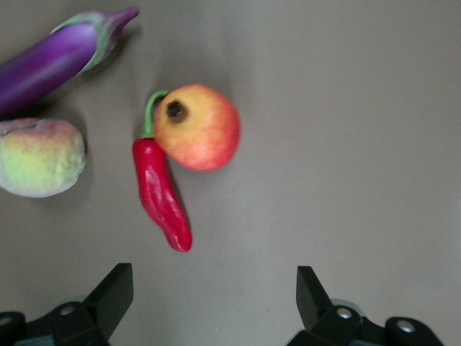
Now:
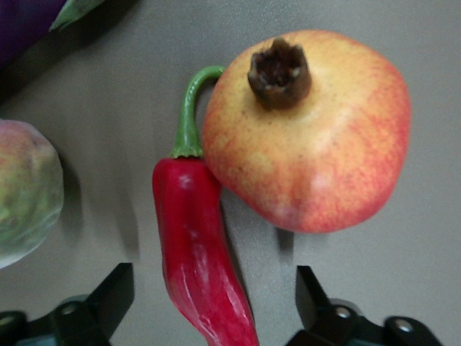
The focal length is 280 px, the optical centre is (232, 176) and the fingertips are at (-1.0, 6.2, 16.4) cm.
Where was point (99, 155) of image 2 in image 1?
[104, 137]
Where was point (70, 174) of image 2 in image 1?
[88, 146]
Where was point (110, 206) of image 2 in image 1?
[110, 162]
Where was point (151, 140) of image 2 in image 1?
[131, 128]
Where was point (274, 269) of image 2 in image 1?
[195, 188]
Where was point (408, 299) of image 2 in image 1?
[259, 196]
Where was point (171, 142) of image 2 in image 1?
[141, 130]
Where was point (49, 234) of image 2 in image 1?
[80, 176]
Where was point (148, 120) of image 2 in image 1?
[129, 117]
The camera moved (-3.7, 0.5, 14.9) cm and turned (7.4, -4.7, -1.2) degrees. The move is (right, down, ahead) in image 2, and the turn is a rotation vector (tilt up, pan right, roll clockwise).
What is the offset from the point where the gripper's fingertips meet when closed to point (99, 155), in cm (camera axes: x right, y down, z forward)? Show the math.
In image 1: (104, 137)
Lens distortion: small, but there's too little parallax to triangulate reliably
Depth by eye ≈ 15.1 cm
Right of the camera = (x - centre x) × depth / focal length = (99 - 232) × 15.1 / 280 = -7.2 cm
Down from the camera = (y - centre y) × depth / focal length = (155 - 176) × 15.1 / 280 = -1.1 cm
From the fingertips = (right, down, depth) - fingertips = (-7.2, -1.1, 15.1) - (-1.0, 6.2, 16.4) = (-6.2, -7.3, -1.3) cm
Between the fingers? no
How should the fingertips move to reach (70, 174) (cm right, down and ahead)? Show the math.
In image 1: (88, 146)
Lens distortion: small
Without the rotation = (88, 146) rotated by (-7.4, 4.7, 1.2) degrees = (117, 180)
Disparity in x = 117 - 70 = 47 px
Pixels from centre = 117 - 232 = -115 px
Depth = (focal length × move right - pixels from centre × move ahead) / disparity = (280 × (-3.7) - (-115) × 14.9) / 47 = (-1036 - (-1713.5)) / 47 = 677.5 / 47 = 14.4 cm
Right of the camera = (x - centre x) × depth / focal length = (70 - 232) × 14.4 / 280 = -8.3 cm
Down from the camera = (y - centre y) × depth / focal length = (174 - 176) × 14.4 / 280 = -0.1 cm
From the fingertips = (right, down, depth) - fingertips = (-8.3, -0.1, 14.4) - (-1.0, 6.2, 16.4) = (-7.3, -6.3, -2.0) cm
Between the fingers? no
